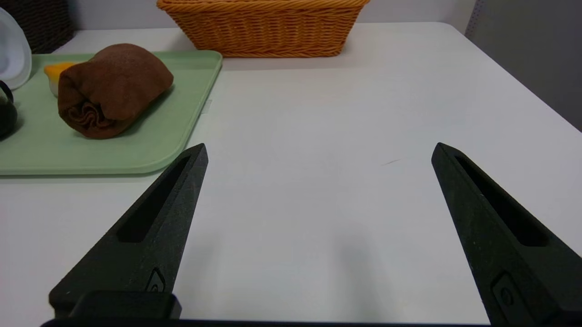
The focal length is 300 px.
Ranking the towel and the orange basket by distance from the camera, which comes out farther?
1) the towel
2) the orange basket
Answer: 2
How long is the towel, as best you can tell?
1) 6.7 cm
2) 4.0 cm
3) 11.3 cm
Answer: 3
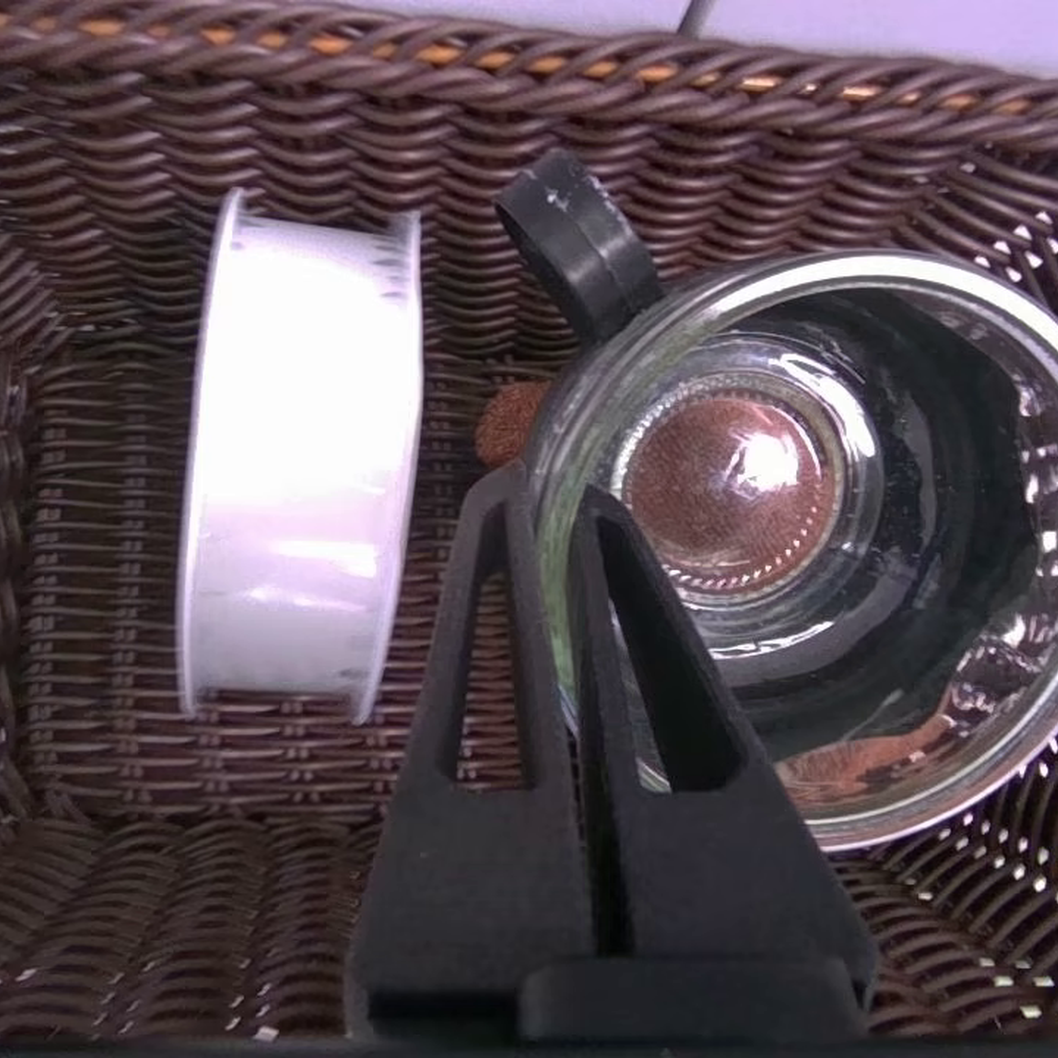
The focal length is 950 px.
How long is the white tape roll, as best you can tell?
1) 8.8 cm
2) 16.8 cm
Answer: 1
